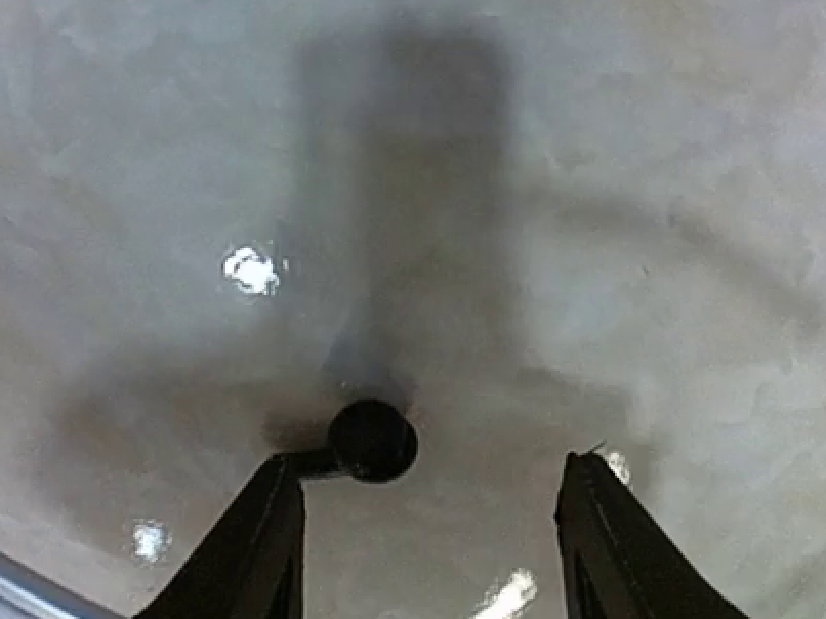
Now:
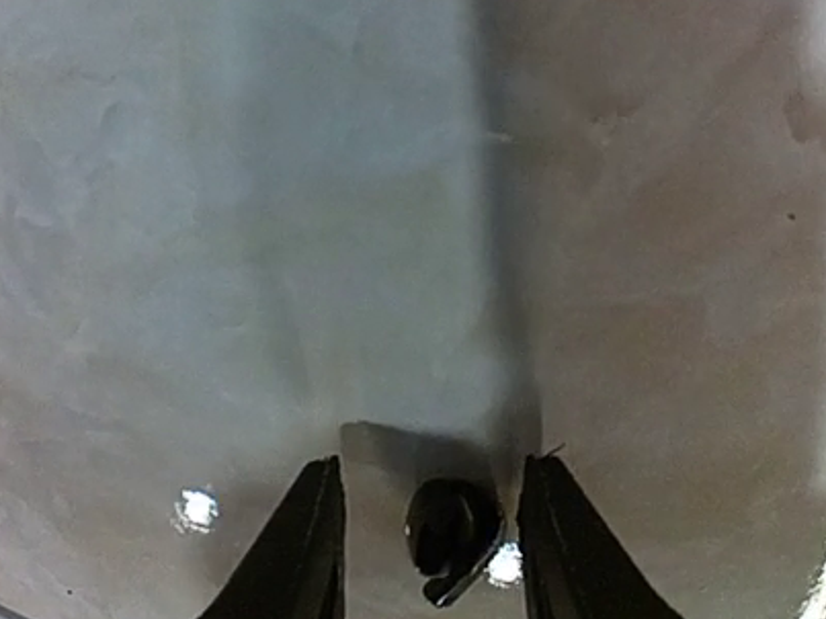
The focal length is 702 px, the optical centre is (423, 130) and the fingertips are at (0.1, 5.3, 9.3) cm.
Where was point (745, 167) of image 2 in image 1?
[632, 226]
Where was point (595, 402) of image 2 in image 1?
[466, 350]
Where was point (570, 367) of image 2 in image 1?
[464, 317]
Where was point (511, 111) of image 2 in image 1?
[514, 131]
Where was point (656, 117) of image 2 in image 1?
[594, 174]
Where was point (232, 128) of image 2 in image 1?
[313, 52]
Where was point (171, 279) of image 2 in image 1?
[184, 141]
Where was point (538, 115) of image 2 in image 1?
[528, 141]
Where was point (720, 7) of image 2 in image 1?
[662, 126]
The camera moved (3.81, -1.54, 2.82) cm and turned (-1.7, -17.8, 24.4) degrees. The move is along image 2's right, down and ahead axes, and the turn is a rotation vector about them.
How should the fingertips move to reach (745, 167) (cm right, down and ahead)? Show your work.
Match in image 1: (632, 226)
Lens distortion: large, but it mostly cancels out here
Without the rotation = (632, 226) rotated by (1.7, 17.8, -24.4) degrees = (917, 58)
Shift in x = 917 - 745 = 172 px
Pixels from centre = 917 - 423 = 494 px
Depth = (focal length · move right - pixels from centre · move ahead) / shift = (702 · 3.81 - 494 · 2.82) / 172 = (2674.62 - 1393.08) / 172 = 1281.54 / 172 = 7.5 cm
Right of the camera ≈ 3.7 cm
Down from the camera ≈ 0.4 cm
Offset = (right, down, depth) - fingertips = (3.7, 0.4, 7.5) - (0.1, 5.3, 9.3) = (3.6, -4.9, -1.8) cm
Would closing now pinch that exact spot? no
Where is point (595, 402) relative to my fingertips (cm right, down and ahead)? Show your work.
Match in image 1: (466, 350)
Lens distortion: large, but it mostly cancels out here
Without the rotation = (466, 350) rotated by (1.7, 17.8, -24.4) degrees = (782, 258)
Shift in x = 782 - 595 = 187 px
Pixels from centre = 782 - 423 = 359 px
Depth = (focal length · move right - pixels from centre · move ahead) / shift = (702 · 3.81 - 359 · 2.82) / 187 = (2674.62 - 1012.38) / 187 = 1662.24 / 187 = 8.9 cm
Right of the camera ≈ 2.4 cm
Down from the camera ≈ 3.7 cm
Offset = (right, down, depth) - fingertips = (2.4, 3.7, 8.9) - (0.1, 5.3, 9.3) = (2.3, -1.6, -0.4) cm
Would closing now pinch that exact spot? maybe
